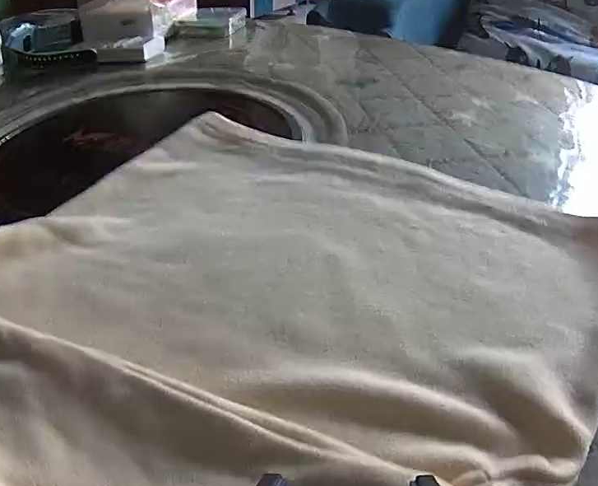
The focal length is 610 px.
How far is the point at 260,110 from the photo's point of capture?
445 millimetres

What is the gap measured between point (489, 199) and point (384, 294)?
10.4 centimetres

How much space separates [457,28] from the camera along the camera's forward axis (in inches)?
70.44

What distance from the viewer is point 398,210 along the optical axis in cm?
30.5

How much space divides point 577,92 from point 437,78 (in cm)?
13.1

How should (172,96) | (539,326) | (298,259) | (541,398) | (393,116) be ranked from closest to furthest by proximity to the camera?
(541,398) < (539,326) < (298,259) < (393,116) < (172,96)

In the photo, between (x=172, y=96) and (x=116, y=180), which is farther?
(x=172, y=96)

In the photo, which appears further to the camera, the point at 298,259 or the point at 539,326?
the point at 298,259

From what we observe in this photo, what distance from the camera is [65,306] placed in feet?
0.810

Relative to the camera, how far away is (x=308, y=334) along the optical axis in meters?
0.228

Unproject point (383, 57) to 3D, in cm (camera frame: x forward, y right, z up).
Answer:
(56.7, 7.8, 18.1)

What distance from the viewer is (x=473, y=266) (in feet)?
0.866

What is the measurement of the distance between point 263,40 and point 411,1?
101.5cm

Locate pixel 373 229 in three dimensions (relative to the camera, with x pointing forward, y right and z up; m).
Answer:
(0.290, 0.036, 0.007)

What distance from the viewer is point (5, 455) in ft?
0.588

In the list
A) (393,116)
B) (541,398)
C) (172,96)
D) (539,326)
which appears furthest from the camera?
(172,96)

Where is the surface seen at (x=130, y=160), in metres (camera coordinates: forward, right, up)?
(0.384, -0.109, 0.056)

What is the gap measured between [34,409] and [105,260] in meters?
0.093

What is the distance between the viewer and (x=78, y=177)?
0.370 m

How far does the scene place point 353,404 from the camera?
19.8 cm

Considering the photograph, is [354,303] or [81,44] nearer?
[354,303]

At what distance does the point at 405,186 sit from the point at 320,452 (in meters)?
0.186

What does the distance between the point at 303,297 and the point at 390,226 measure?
0.228ft
